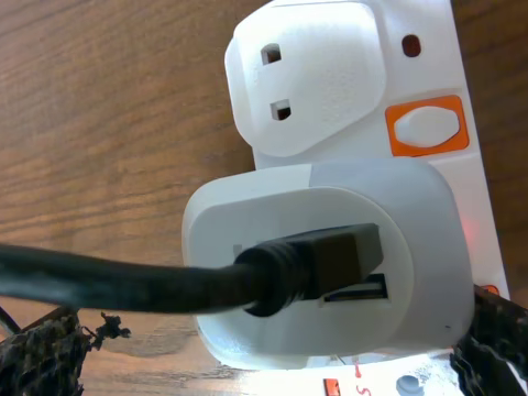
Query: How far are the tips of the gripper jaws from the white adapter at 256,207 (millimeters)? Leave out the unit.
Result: 34
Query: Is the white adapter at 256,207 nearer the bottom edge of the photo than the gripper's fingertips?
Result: no
